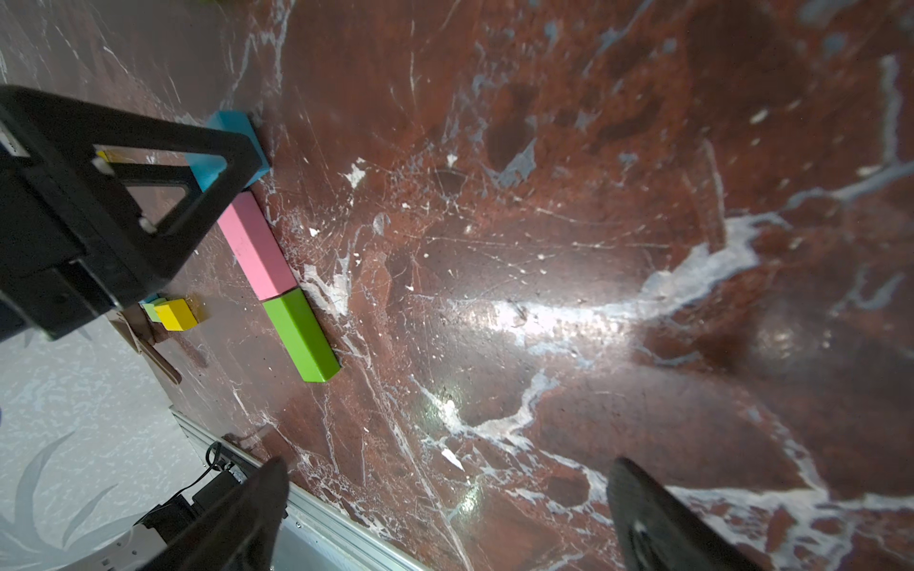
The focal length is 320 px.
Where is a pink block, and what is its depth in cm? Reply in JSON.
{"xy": [255, 248], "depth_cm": 19.4}
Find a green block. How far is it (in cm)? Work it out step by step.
Location: (301, 336)
Edges: (281, 296), (325, 381)
Span in pixels = √((325 − 281)² + (381 − 296)²) = 96 px
Physical span ≈ 6.0 cm
Distance = focal length × physical span / span in pixels = 320 × 6.0 / 96 = 20.0 cm
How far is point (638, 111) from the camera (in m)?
0.086
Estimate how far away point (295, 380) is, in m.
0.277
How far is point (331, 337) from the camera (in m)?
0.216
